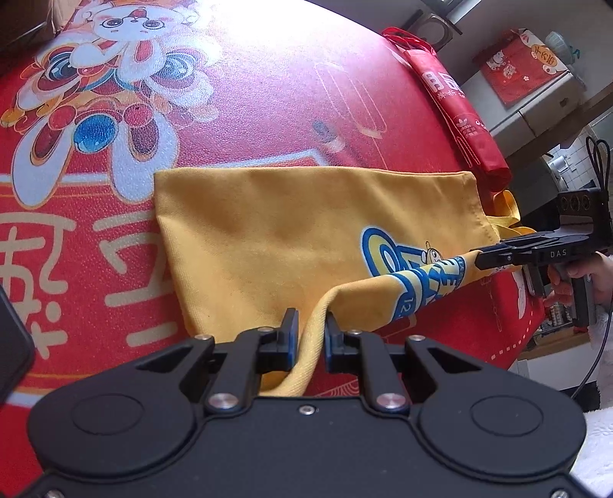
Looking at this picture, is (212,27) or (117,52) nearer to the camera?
(117,52)

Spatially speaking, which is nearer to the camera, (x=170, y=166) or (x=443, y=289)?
(x=170, y=166)

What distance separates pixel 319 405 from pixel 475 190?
0.40 metres

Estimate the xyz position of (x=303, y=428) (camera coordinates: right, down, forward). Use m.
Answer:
(-0.001, 0.038, 0.052)

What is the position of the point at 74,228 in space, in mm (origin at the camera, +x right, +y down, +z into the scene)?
(-138, -12, 128)

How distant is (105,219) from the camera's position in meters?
0.14

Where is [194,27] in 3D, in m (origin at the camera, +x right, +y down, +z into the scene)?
(-0.140, -0.277, 0.255)

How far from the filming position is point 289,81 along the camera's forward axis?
11.35 inches

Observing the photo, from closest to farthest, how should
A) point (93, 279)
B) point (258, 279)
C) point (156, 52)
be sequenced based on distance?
point (93, 279) → point (258, 279) → point (156, 52)

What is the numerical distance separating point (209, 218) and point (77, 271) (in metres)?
0.09

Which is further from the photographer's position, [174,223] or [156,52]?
[156,52]

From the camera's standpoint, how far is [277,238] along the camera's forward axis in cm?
18.7

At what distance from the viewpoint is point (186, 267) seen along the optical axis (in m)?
0.15

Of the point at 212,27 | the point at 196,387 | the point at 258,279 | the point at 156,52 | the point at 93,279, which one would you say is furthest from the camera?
the point at 212,27

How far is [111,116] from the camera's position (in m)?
0.16

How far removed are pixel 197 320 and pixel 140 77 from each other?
8.58 inches

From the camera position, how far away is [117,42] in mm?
189

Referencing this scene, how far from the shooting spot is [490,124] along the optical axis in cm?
147.8

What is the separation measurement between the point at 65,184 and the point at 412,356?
0.21 meters

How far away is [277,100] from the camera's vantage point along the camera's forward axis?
0.861 feet

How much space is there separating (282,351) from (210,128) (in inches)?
7.22

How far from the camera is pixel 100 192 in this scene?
144mm

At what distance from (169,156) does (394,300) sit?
0.614 feet
